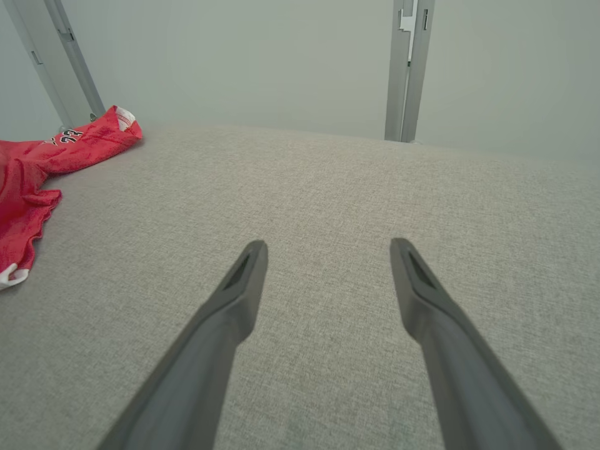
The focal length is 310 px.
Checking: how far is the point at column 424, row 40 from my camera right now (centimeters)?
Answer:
It's 59.8 centimeters away.
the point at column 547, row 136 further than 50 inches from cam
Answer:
no
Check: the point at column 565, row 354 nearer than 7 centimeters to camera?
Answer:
no
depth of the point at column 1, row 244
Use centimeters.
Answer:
26.8 centimeters from the camera.
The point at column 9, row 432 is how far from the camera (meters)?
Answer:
The camera is 0.175 meters from the point at column 9, row 432.
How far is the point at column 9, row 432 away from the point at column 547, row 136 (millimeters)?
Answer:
855 millimeters or so.
